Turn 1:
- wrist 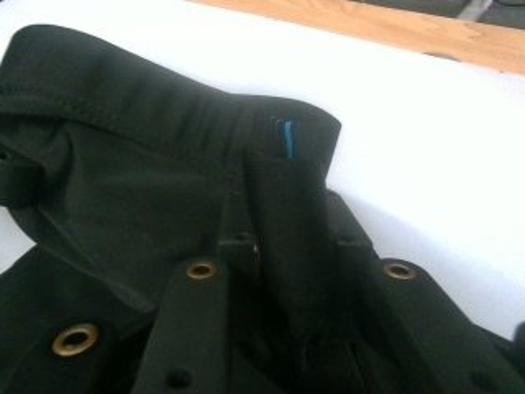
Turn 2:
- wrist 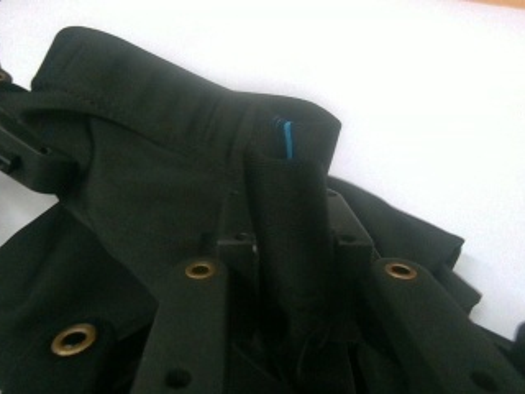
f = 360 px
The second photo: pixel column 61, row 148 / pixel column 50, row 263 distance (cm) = 6.6
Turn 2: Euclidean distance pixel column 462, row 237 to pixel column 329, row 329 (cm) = 13.9
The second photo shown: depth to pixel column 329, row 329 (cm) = 7.5
